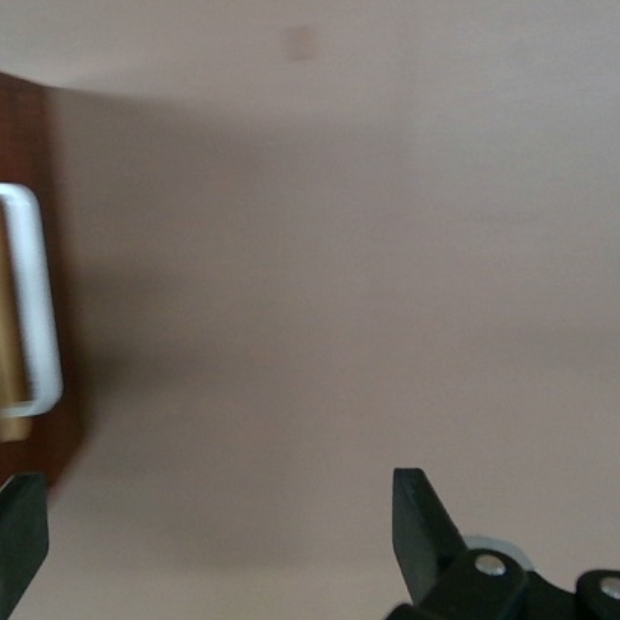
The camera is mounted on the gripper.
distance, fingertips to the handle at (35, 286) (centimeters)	35.0
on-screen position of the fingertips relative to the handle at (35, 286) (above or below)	below
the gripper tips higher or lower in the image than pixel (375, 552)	higher
